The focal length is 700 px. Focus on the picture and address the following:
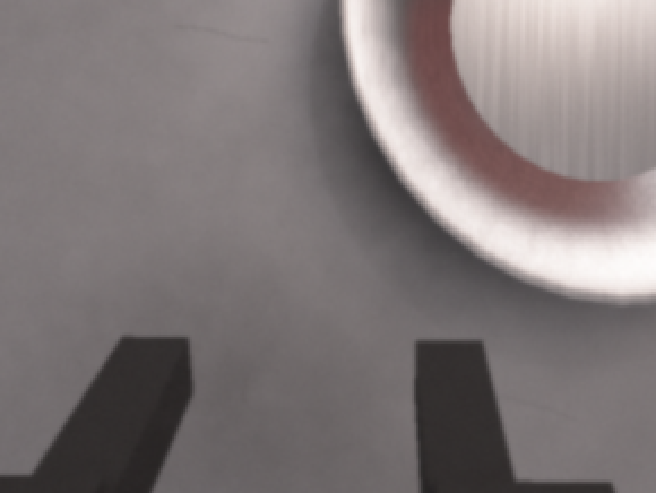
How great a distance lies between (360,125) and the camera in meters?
0.180

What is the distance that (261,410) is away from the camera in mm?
176

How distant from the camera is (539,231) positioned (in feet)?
0.559

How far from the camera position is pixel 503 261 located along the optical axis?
163 millimetres

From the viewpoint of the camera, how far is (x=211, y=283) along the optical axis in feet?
0.575

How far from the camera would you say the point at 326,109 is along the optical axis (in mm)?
179

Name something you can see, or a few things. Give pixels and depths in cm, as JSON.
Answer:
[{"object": "plate", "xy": [602, 28], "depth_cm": 18.4}]
